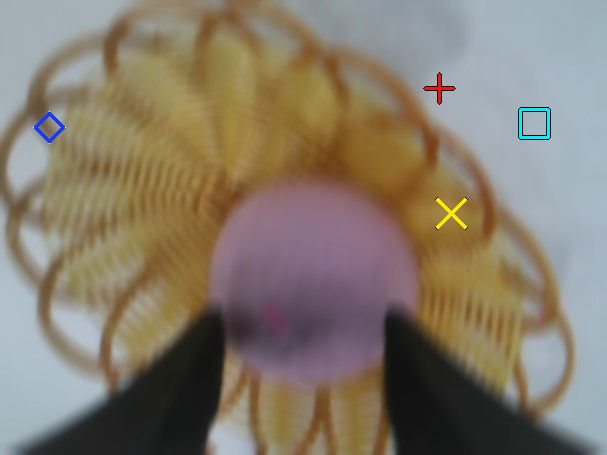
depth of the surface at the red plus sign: 0.159 m
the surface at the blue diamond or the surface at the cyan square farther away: the surface at the cyan square
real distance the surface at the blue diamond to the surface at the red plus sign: 0.116 m
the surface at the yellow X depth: 0.141 m
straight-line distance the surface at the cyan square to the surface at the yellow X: 0.048 m
